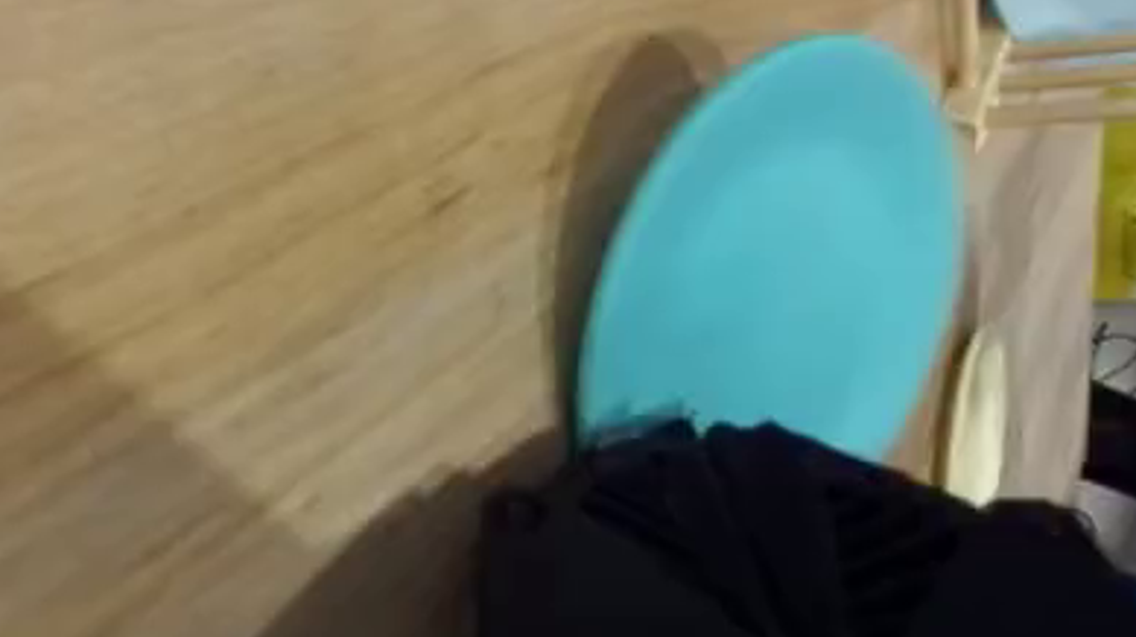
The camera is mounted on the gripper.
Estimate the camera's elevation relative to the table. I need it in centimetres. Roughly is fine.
9 centimeters.
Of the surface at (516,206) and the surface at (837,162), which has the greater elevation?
The surface at (837,162).
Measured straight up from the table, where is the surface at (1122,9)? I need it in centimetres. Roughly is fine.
5 centimeters.
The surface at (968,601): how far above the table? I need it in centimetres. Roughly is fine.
7 centimeters.
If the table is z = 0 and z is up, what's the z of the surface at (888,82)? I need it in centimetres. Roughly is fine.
5 centimeters.
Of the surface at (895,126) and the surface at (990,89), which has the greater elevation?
The surface at (895,126).
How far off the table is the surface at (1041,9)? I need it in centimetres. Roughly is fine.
3 centimeters.
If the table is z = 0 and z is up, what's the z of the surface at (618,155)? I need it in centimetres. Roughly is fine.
0 centimeters.
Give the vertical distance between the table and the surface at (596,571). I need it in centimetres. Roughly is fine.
4 centimeters.
